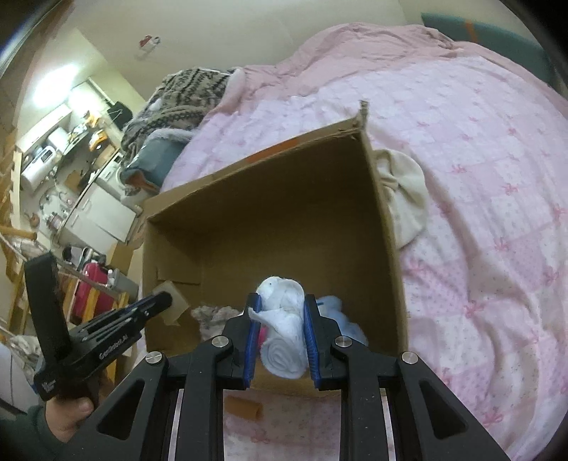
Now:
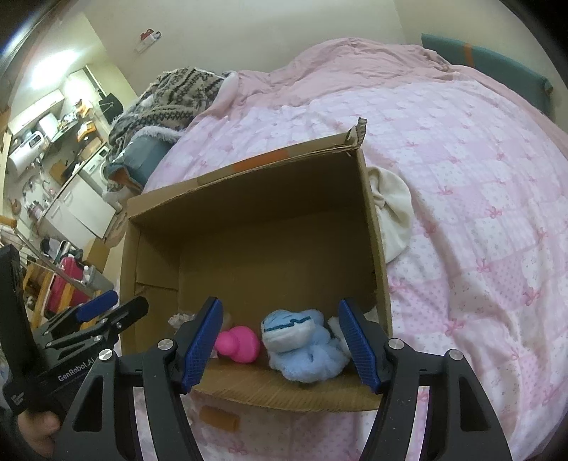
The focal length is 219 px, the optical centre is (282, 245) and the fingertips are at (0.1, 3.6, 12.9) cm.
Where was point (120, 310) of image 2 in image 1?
[148, 302]
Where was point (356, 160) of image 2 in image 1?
[361, 143]
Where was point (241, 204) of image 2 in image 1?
[255, 194]
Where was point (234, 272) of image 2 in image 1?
[254, 263]
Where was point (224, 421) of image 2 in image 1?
[246, 410]
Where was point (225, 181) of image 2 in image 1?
[237, 173]
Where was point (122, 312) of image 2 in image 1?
[149, 303]
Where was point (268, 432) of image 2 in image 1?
[289, 419]
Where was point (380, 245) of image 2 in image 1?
[391, 228]
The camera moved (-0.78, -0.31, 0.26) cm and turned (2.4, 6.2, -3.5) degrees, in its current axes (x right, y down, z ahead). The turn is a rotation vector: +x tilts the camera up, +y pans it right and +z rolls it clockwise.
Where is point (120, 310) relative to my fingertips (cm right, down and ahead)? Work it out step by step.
Same point in image 1: (148, 302)
Lens distortion: too large to triangulate
Estimated depth ≈ 13.5 cm
Right of the camera ≈ -13.0 cm
Down from the camera ≈ 5.2 cm
Offset = (right, down, depth) - fingertips = (-13.0, 5.2, 13.5) - (0.1, 3.6, 12.9) = (-13.1, 1.6, 0.6) cm
Is that point where the fingertips would close? no
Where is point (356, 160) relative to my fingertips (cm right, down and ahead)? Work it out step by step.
Same point in image 1: (361, 143)
Lens distortion: too large to triangulate
Estimated depth ≈ 15.2 cm
Right of the camera ≈ 5.7 cm
Down from the camera ≈ -6.6 cm
Offset = (right, down, depth) - fingertips = (5.7, -6.6, 15.2) - (0.1, 3.6, 12.9) = (5.6, -10.2, 2.3) cm
Is that point where the fingertips would close? no
